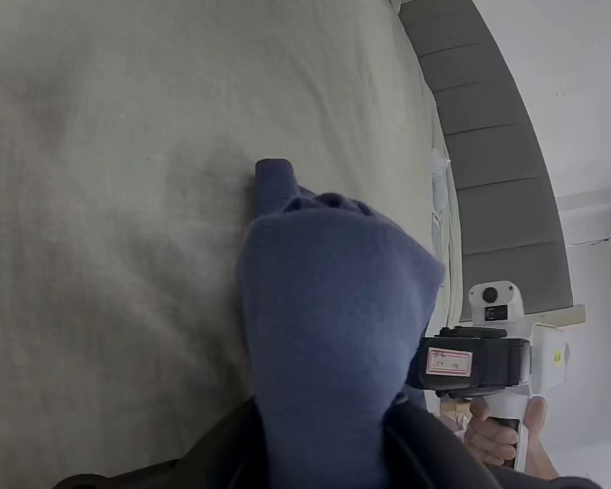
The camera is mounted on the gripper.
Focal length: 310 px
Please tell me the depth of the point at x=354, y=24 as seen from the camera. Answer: 11 in
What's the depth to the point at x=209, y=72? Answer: 4 in
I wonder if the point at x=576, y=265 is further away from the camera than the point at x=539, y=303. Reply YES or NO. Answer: YES
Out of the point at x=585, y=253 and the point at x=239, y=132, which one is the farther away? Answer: The point at x=585, y=253
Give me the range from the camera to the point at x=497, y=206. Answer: 25 in
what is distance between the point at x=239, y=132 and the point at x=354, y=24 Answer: 11 in
